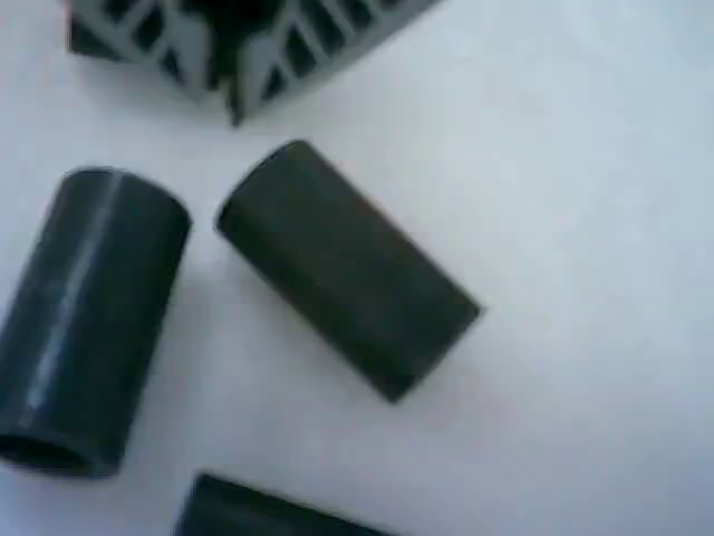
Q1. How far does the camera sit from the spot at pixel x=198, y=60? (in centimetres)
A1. 14.8 centimetres.

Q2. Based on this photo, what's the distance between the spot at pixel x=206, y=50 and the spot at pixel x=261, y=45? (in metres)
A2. 0.019 metres.

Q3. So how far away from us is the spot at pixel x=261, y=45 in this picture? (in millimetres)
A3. 139 millimetres.

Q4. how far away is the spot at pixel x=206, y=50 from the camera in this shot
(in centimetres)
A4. 14.7 centimetres.

